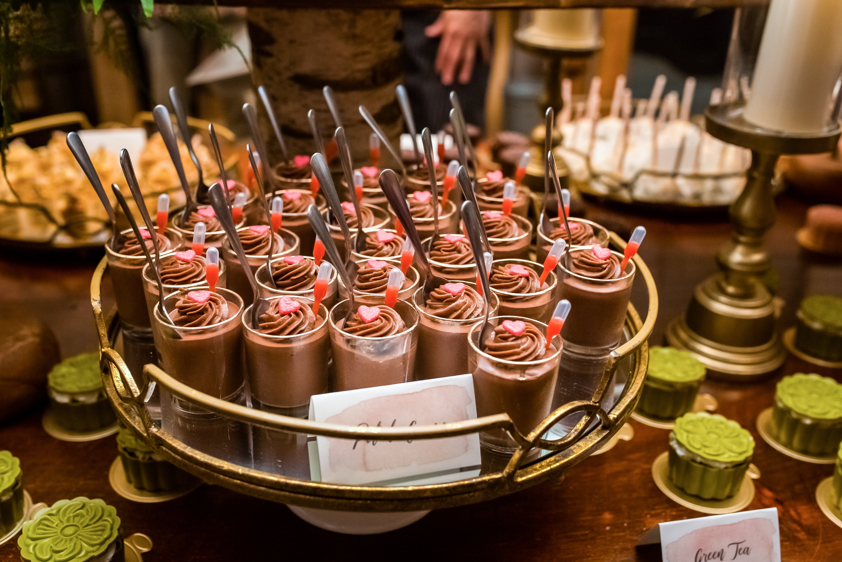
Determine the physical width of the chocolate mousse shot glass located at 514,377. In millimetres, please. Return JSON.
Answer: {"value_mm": 42}
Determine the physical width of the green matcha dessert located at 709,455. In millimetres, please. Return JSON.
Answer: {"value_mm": 53}
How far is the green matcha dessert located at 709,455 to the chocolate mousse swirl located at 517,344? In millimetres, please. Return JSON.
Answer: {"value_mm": 166}
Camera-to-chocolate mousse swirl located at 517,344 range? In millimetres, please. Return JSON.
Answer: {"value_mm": 473}
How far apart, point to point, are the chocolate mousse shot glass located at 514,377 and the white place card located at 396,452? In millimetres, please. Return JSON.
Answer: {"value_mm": 68}
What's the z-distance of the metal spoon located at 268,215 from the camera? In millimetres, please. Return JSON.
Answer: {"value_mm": 540}
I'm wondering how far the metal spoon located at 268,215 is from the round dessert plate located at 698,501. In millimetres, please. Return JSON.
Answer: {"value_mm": 308}
